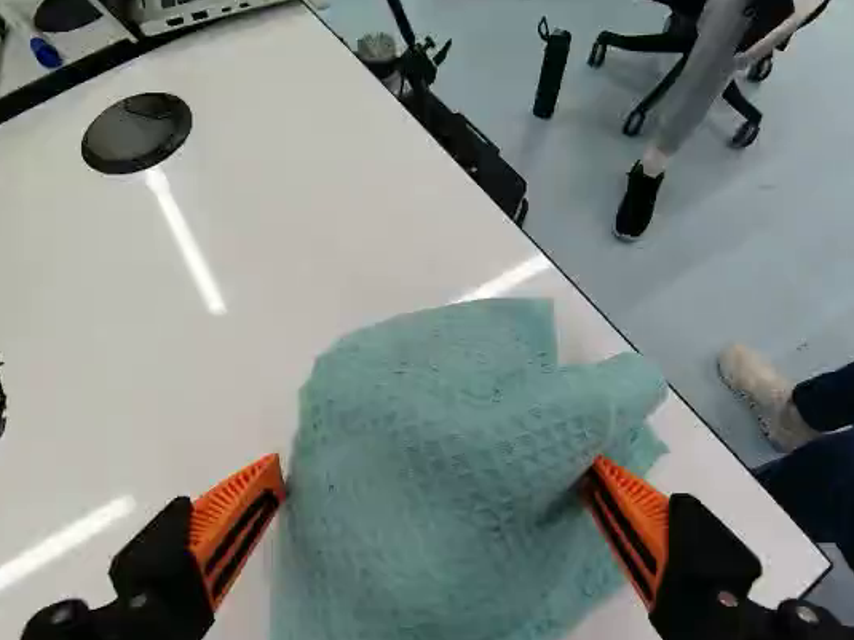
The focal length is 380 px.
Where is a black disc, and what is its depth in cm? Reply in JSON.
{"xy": [138, 133], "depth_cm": 29.9}
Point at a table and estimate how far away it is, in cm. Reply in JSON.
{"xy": [112, 364], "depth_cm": 23.5}
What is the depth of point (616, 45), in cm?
138.6
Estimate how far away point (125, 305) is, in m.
0.249
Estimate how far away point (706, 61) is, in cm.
84.4
